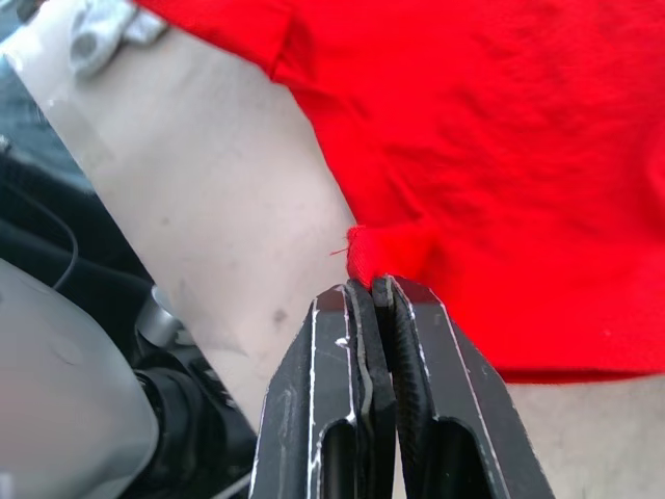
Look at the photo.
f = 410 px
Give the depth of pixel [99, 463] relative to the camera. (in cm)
16.5 centimeters

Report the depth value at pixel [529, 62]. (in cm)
19.3 centimeters

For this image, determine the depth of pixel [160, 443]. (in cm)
24.8 centimeters

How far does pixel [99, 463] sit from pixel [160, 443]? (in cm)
8.9 centimeters

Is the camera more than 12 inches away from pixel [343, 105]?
No

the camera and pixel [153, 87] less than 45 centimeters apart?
Yes

